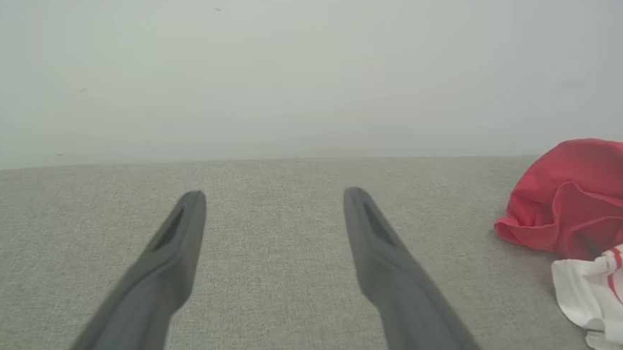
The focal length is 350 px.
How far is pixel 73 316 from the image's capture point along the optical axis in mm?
220

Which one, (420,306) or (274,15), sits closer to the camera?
(420,306)

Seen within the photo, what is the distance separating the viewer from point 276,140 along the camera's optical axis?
0.604 meters

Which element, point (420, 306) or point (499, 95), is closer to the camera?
point (420, 306)

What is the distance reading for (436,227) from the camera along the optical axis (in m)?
0.336

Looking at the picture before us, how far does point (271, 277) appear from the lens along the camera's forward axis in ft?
0.866

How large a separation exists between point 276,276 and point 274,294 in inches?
0.62

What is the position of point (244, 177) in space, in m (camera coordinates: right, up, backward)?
(-0.077, -0.003, -0.393)

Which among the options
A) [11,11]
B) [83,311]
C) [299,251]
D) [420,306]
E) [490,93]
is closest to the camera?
[420,306]

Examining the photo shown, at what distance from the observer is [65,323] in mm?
216

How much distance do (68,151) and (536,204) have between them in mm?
640

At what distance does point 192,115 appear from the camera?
0.554m

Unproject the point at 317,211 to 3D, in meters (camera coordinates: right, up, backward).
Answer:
(0.005, -0.035, -0.342)

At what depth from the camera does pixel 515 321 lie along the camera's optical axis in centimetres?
25.2

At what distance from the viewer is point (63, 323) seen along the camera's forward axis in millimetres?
216

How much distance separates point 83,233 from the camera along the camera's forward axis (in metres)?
0.289

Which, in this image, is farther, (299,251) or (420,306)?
(299,251)

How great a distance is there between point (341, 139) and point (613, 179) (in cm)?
41.0

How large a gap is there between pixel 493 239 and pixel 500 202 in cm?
7.5

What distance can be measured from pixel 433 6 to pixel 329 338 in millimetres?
512

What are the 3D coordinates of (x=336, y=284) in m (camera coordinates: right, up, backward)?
(0.018, -0.082, -0.264)

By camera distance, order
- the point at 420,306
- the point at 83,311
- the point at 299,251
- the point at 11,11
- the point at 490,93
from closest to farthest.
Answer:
the point at 420,306, the point at 83,311, the point at 299,251, the point at 11,11, the point at 490,93

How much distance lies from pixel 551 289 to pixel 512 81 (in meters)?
0.471
